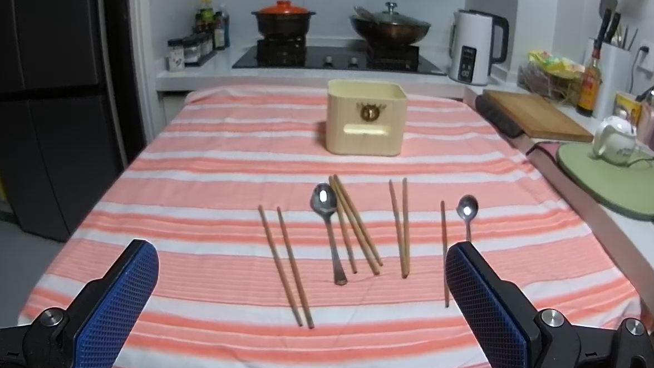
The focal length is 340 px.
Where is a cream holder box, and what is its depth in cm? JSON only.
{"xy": [365, 123], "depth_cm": 67.9}
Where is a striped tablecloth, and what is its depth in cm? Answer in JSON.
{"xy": [247, 134], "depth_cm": 79.5}
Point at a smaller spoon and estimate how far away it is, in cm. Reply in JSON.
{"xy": [467, 212], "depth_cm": 50.9}
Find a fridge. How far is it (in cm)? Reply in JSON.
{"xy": [42, 23], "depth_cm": 93.6}
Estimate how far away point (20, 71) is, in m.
1.019
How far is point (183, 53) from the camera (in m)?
1.168
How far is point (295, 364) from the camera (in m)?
0.293
